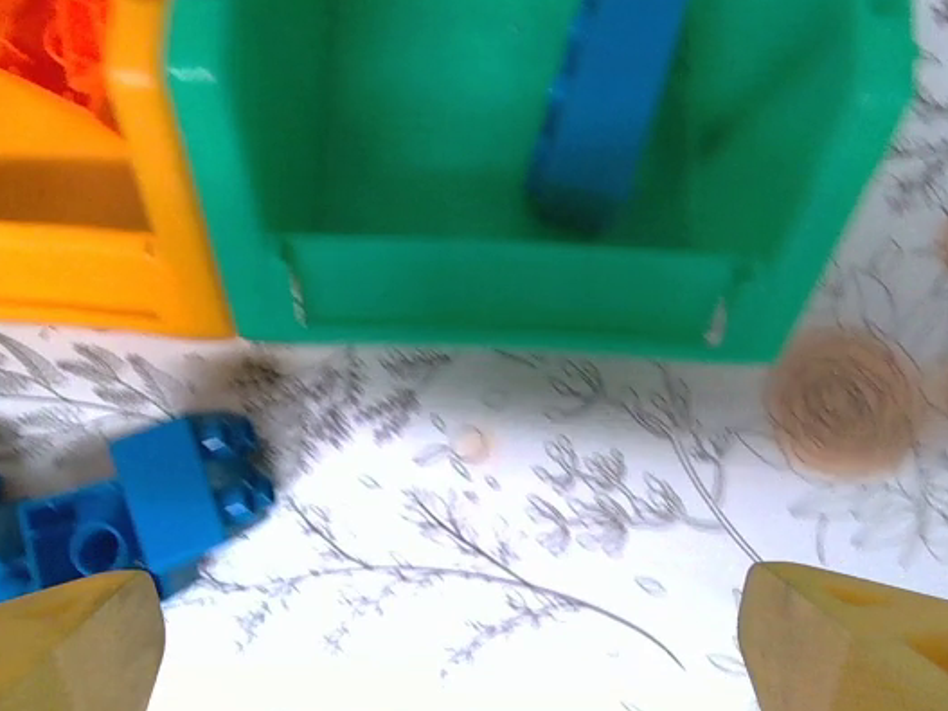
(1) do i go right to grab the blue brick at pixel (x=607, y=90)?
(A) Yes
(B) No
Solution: (A)
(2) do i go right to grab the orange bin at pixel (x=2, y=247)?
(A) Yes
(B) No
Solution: (B)
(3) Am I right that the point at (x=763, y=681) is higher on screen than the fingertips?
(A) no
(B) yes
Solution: (A)
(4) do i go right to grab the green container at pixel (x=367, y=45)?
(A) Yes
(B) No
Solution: (B)
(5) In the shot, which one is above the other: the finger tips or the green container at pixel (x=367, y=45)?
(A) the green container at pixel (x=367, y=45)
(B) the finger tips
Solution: (A)
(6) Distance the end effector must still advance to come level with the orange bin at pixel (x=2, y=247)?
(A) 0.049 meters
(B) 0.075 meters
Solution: (B)
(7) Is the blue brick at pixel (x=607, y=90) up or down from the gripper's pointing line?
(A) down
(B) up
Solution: (B)
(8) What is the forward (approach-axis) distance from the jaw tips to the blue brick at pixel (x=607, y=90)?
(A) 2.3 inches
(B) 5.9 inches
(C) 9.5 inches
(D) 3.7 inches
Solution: (D)
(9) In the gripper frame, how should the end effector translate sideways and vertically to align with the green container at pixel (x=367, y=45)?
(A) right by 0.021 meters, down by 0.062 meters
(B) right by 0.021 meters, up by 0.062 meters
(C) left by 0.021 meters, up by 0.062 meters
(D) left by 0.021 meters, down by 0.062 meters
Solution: (C)
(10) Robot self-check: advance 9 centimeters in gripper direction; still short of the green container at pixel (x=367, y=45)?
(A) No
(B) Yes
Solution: (B)
